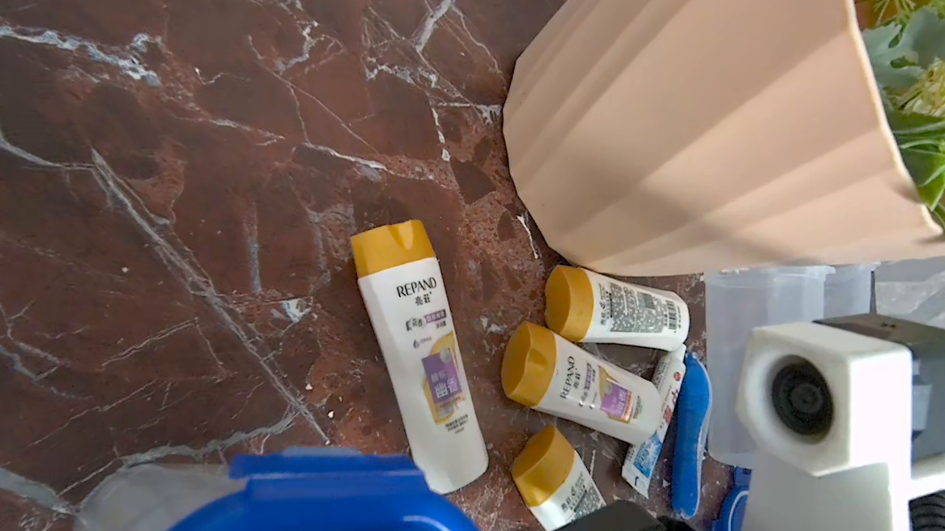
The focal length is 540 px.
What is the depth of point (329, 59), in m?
0.27
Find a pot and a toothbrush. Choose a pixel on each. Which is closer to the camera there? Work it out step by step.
Pot: at (709, 111), depth: about 21.3 cm
Toothbrush: at (690, 430), depth: about 39.5 cm
Compare the depths: 21.3 < 39.5
Closer to the camera: pot
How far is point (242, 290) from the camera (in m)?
0.23
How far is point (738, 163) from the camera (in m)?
0.22
